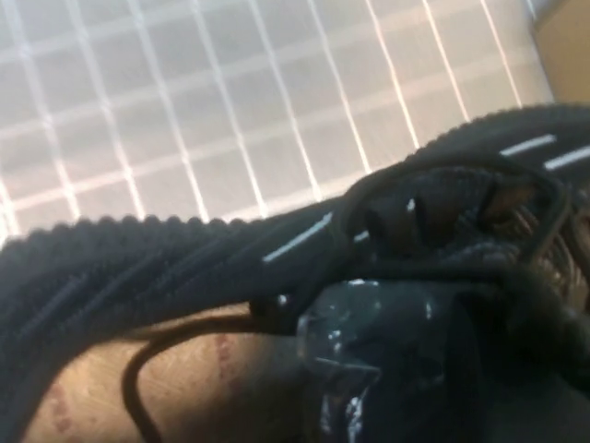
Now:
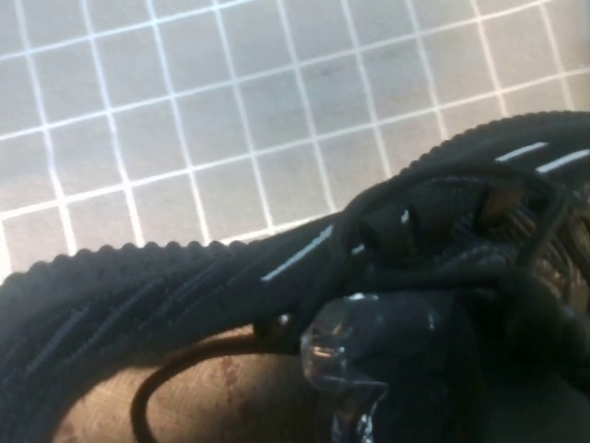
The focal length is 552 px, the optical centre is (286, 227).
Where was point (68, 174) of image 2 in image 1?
[70, 165]
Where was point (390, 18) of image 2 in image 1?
[356, 13]
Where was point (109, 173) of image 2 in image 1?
[109, 160]
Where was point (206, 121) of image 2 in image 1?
[196, 110]
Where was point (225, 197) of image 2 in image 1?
[218, 178]
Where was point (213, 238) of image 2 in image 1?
[213, 216]
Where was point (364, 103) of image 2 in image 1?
[338, 89]
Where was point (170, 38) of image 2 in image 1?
[157, 35]
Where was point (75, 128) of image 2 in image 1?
[73, 122]
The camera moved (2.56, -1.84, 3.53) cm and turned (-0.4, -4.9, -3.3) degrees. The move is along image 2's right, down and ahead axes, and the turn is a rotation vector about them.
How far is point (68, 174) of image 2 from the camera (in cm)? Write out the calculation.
Match in image 1: (70, 165)
Lens distortion: small
With the camera's turn undone = (70, 165) rotated by (0.4, 4.9, 3.3) degrees = (126, 152)
Shift in x = 126 - 68 = 58 px
Pixels from centre = 126 - 286 = -160 px
Depth = (focal length × move right - pixels from centre × move ahead) / shift = (552 × 2.56 - (-160) × 3.53) / 58 = (1413.12 - (-564.8)) / 58 = 1977.92 / 58 = 34.1 cm
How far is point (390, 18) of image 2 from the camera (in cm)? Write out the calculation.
Match in image 1: (356, 13)
Lens distortion: small
With the camera's turn undone = (356, 13) rotated by (0.4, 4.9, 3.3) degrees = (417, 11)
Shift in x = 417 - 390 = 27 px
Pixels from centre = 417 - 286 = 131 px
Depth = (focal length × move right - pixels from centre × move ahead) / shift = (552 × 2.56 - 131 × 3.53) / 27 = (1413.12 - 462.43) / 27 = 950.69 / 27 = 35.2 cm
